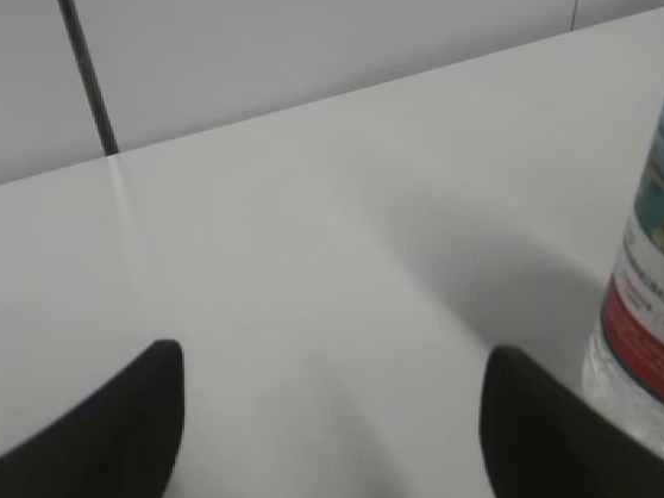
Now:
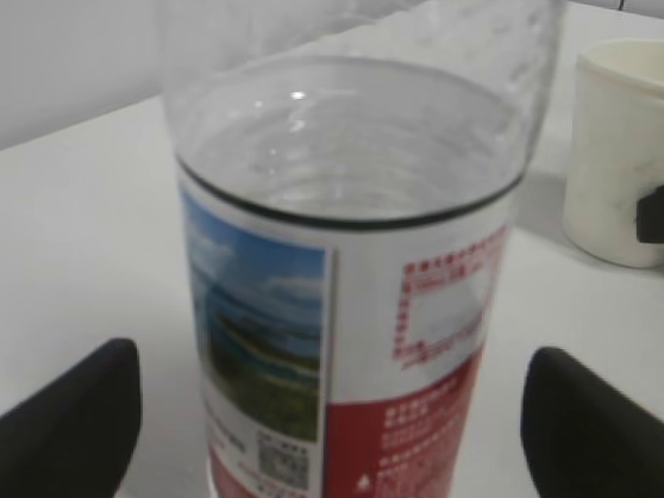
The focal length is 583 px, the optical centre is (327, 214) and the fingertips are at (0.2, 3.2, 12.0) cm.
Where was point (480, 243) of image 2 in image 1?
out of view
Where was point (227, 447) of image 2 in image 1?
[657, 308]
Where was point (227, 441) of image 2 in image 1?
[660, 302]
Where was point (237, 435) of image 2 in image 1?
out of view
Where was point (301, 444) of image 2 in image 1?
out of view
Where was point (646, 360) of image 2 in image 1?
out of view
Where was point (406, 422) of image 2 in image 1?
out of view
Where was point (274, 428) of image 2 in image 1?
out of view
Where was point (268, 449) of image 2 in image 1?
out of view
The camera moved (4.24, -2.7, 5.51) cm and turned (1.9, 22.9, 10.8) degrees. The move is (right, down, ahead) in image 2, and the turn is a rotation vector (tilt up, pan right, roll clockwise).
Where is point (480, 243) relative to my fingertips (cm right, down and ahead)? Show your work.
Same point in image 1: out of view, so can't triangulate
Depth by eye ≈ 25.8 cm
Right of the camera = (x - centre x) * depth / focal length = (480 - 327) * 25.8 / 583 = 6.8 cm
Down from the camera = (y - centre y) * depth / focal length = (243 - 214) * 25.8 / 583 = 1.3 cm
From the fingertips = (right, down, depth) - fingertips = (6.8, 1.3, 25.8) - (0.2, 3.2, 12.0) = (6.6, -1.9, 13.8) cm
Between the fingers? no
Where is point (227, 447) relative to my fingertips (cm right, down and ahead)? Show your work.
Same point in image 1: (657, 308)
Lens distortion: small
Corrected for the turn = (657, 308) rotated by (-1.9, -22.9, -10.8) degrees = (408, 279)
Shift in x = 408 - 227 = 181 px
Pixels from centre = 408 - 327 = 81 px
Depth = (focal length * move right - pixels from centre * move ahead) / shift = (583 * 4.24 - 81 * 5.51) / 181 = (2471.92 - 446.31) / 181 = 2025.61 / 181 = 11.2 cm
Right of the camera = (x - centre x) * depth / focal length = (227 - 327) * 11.2 / 583 = -1.9 cm
Down from the camera = (y - centre y) * depth / focal length = (447 - 214) * 11.2 / 583 = 4.5 cm
From the fingertips = (right, down, depth) - fingertips = (-1.9, 4.5, 11.2) - (0.2, 3.2, 12.0) = (-2.1, 1.3, -0.8) cm
Between the fingers? maybe
